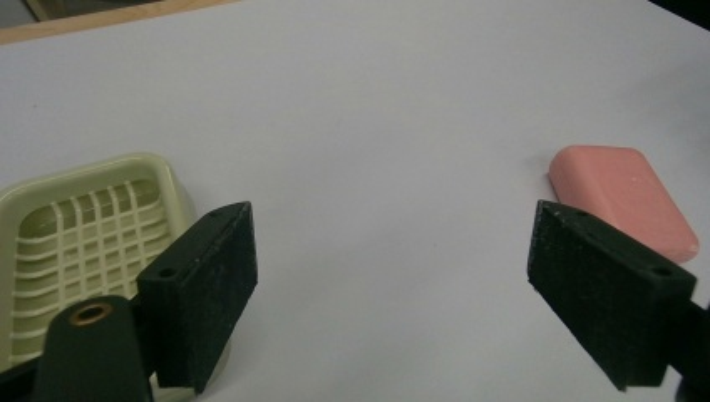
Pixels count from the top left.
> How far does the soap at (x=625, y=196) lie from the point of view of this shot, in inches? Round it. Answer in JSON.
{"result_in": 8}
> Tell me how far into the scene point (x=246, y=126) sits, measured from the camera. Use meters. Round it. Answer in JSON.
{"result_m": 0.26}
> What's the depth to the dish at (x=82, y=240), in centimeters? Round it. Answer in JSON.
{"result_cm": 18}
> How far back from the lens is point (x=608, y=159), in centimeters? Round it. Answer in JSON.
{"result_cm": 22}
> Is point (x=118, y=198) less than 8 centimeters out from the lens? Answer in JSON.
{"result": false}
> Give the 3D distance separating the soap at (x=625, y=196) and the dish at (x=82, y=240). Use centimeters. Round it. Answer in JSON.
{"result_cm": 29}
